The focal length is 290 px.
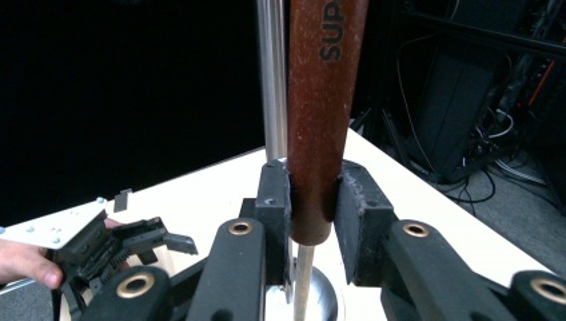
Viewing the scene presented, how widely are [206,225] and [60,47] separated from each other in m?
0.641

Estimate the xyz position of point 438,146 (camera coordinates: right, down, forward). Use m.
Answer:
(0.714, -0.063, 1.322)

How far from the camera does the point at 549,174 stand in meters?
1.348

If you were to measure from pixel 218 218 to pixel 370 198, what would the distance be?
0.442 metres

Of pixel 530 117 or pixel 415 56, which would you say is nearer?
pixel 415 56

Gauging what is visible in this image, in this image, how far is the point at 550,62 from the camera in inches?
50.07

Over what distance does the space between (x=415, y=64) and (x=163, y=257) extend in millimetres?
1257

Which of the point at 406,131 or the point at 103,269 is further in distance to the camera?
the point at 406,131

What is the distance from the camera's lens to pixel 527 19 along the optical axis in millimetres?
1074

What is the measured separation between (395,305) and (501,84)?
1.607 m

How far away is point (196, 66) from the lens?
94.2 cm

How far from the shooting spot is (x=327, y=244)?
0.441 m

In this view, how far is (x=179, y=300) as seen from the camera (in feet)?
0.203

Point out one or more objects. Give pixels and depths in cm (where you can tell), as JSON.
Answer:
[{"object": "pole", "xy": [271, 80]}, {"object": "handle", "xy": [321, 134], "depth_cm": 7.7}, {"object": "floor", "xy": [519, 210], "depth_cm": 129.7}]

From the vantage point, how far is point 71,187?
0.932 meters

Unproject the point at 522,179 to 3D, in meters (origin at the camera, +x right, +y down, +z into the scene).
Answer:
(1.191, 0.097, 1.427)

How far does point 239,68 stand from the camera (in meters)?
1.031
